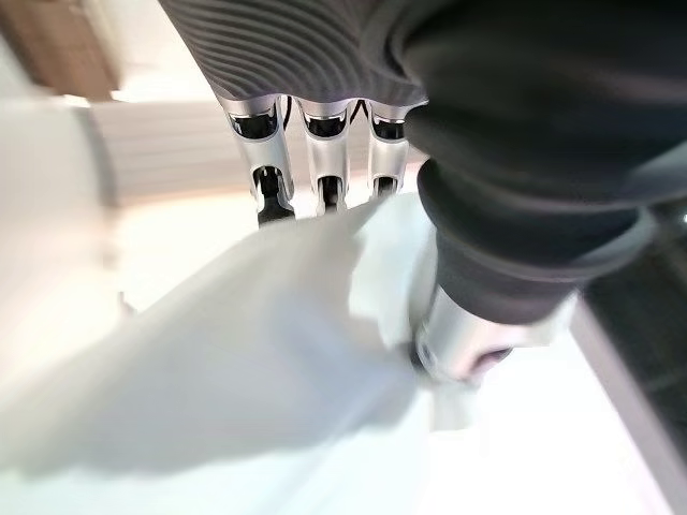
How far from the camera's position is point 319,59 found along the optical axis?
152mm

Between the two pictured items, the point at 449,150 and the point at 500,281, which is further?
the point at 500,281

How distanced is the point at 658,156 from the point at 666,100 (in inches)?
0.70

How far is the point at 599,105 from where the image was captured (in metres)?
0.081

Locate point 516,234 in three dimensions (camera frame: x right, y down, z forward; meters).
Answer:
(0.045, -0.012, 0.094)

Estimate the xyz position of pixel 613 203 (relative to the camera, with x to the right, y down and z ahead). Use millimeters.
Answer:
(55, -16, 72)

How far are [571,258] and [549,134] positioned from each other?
2.10 inches

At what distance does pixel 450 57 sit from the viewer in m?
0.068

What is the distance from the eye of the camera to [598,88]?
0.240ft

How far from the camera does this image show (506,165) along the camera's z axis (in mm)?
72

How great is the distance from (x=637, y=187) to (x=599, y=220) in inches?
1.05

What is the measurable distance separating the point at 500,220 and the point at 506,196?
1.7 centimetres

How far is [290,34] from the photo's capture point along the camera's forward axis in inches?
5.31

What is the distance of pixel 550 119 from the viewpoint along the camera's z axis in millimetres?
71

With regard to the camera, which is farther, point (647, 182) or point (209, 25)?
point (209, 25)

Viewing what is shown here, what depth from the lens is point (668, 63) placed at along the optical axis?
0.215 feet

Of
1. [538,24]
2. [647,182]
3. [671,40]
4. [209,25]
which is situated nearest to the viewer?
[538,24]
